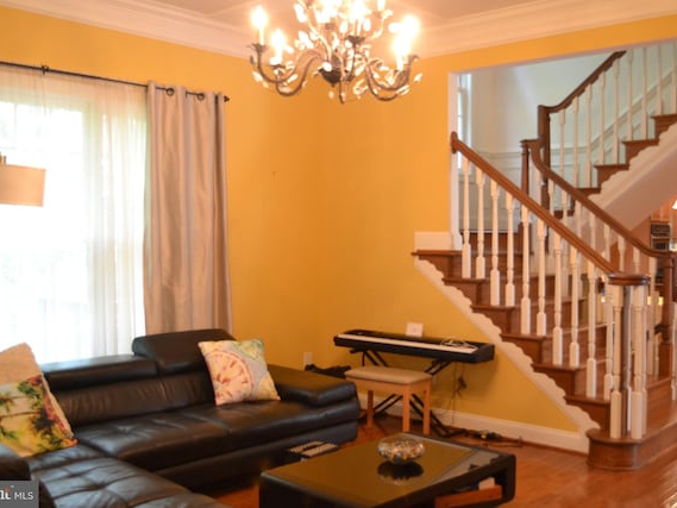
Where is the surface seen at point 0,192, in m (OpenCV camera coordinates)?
(-1.32, -0.24, 2.83)

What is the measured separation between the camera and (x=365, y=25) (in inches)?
116

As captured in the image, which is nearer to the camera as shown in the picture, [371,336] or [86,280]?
[86,280]

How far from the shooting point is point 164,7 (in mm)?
4720

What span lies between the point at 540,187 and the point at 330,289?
1.90m

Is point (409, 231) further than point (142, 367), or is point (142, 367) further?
point (409, 231)

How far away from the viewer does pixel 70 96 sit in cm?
436

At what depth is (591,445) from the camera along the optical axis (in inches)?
171

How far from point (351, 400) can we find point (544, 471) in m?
1.20

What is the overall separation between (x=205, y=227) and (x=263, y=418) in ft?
5.20

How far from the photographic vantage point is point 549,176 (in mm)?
5801

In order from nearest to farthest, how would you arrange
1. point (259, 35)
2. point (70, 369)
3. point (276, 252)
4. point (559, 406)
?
point (259, 35), point (70, 369), point (559, 406), point (276, 252)

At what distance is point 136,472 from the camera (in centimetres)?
303

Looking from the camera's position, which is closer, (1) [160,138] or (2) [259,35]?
(2) [259,35]

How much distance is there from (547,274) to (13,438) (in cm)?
405

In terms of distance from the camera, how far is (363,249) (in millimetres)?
5751

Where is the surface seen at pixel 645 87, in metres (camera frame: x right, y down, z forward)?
(2.39, -1.30, 5.65)

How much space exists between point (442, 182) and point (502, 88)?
261 cm

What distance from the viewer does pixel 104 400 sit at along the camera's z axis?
3.92m

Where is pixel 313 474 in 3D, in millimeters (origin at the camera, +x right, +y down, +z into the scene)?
(-105, 925, 3043)

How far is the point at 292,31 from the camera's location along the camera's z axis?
518 centimetres

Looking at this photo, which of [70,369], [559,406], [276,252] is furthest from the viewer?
[276,252]

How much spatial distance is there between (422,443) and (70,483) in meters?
1.60
